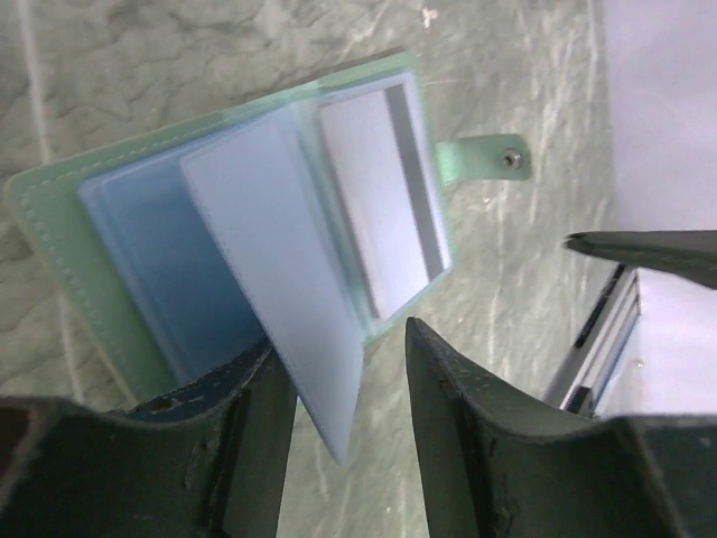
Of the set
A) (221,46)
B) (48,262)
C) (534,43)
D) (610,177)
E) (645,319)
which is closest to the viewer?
(48,262)

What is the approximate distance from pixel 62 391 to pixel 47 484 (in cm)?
9.3

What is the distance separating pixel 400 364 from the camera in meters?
0.21

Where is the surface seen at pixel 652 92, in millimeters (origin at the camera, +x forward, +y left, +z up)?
(402, -273, 166)

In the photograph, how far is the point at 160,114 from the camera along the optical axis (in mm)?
121

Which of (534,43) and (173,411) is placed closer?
(173,411)

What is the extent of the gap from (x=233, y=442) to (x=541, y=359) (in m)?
0.30

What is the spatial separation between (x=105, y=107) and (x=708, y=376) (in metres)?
0.67

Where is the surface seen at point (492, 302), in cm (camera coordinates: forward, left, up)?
(26.8, -8.2, -1.8)

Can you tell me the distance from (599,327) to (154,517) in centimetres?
47.7

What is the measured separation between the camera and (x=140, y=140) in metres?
0.12

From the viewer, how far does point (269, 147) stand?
128 millimetres

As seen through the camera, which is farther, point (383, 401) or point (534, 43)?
point (534, 43)

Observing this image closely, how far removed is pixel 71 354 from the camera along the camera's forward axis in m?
0.11

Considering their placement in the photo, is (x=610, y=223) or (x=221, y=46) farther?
(x=610, y=223)

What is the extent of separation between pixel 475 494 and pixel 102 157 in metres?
0.11

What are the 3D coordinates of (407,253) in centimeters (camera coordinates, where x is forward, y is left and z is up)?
(18.9, -2.1, 0.8)

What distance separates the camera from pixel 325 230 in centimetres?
15.5

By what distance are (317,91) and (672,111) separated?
40.4 centimetres

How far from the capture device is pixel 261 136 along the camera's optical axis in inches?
4.95

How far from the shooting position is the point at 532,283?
1.014 feet

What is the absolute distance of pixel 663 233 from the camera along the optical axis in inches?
5.94

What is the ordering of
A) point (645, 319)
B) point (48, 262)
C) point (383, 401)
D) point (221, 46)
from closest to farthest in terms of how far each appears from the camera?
point (48, 262)
point (221, 46)
point (383, 401)
point (645, 319)
